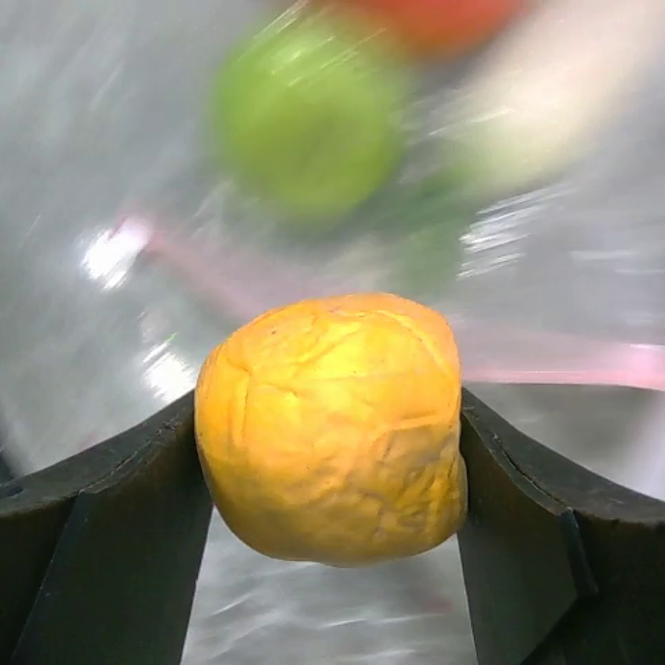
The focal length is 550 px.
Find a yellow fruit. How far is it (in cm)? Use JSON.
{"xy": [329, 401], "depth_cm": 9.9}
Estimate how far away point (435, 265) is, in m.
0.262
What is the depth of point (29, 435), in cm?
24.5
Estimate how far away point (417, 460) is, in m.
0.102
